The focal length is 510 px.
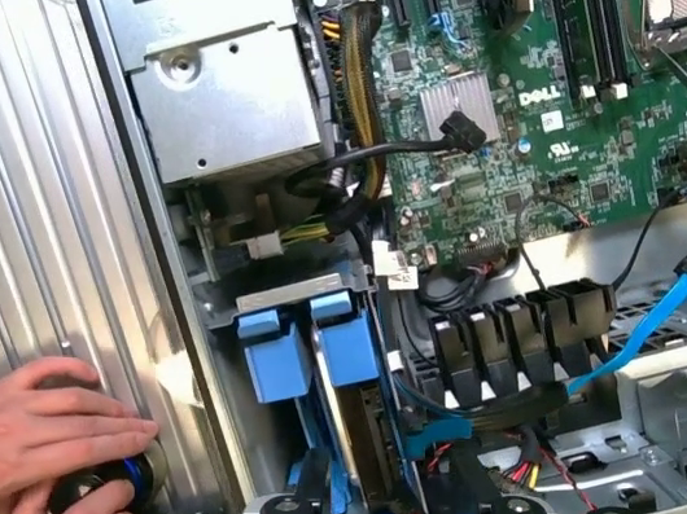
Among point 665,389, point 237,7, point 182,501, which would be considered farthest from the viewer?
point 182,501

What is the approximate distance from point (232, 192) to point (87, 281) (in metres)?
0.188

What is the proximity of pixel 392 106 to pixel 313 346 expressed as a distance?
182 millimetres

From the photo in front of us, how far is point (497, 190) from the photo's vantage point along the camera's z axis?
0.342 m

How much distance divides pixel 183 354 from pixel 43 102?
20.3 centimetres

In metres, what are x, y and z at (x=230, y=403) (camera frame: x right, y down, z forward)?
(-0.048, 0.062, 0.215)

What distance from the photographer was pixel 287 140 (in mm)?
194

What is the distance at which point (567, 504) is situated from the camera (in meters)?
0.237

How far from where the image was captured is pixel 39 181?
36.6 centimetres

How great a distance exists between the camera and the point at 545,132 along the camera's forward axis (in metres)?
0.337

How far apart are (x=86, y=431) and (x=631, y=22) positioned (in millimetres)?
451

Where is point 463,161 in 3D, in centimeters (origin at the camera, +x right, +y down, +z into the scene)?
(8.0, -6.4, 33.9)

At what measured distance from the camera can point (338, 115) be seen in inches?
13.13

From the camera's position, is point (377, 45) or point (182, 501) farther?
point (182, 501)

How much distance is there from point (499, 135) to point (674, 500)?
0.745 feet

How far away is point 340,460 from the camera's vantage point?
24.7 centimetres

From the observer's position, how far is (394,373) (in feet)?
0.887

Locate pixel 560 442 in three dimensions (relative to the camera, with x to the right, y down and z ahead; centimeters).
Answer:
(12.1, 10.3, 27.8)

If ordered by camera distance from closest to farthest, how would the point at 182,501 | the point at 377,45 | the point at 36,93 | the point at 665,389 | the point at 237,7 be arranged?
the point at 237,7
the point at 665,389
the point at 377,45
the point at 36,93
the point at 182,501

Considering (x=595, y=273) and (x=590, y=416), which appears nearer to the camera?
(x=590, y=416)

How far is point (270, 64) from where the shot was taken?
190 mm

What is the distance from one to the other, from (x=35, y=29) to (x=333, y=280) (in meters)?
0.300

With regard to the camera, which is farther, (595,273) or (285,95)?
(595,273)
